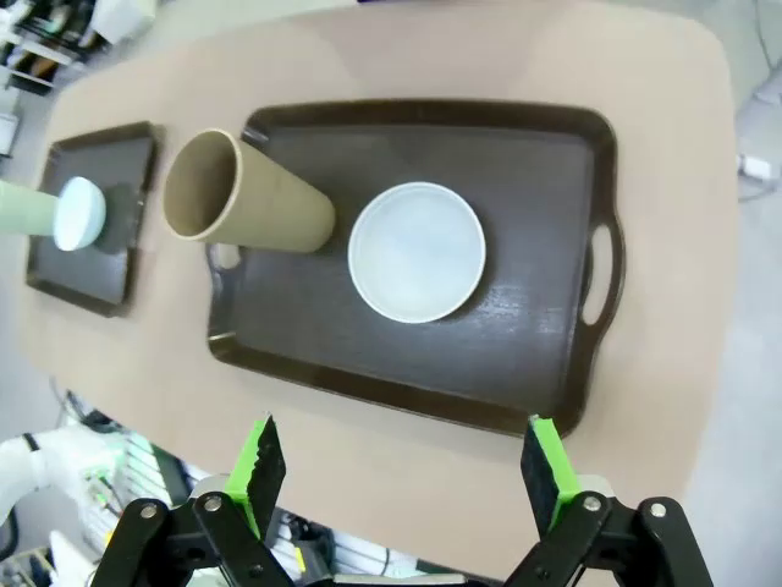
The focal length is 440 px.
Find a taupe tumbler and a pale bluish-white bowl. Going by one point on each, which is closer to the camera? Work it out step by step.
Taupe tumbler: pixel (246, 197), depth ≈ 29.4 cm
Pale bluish-white bowl: pixel (418, 251), depth ≈ 38.3 cm
Depths: 29.4 < 38.3
Closer to the camera: taupe tumbler
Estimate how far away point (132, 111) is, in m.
0.578
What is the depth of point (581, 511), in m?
0.086
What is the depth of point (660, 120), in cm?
33.4
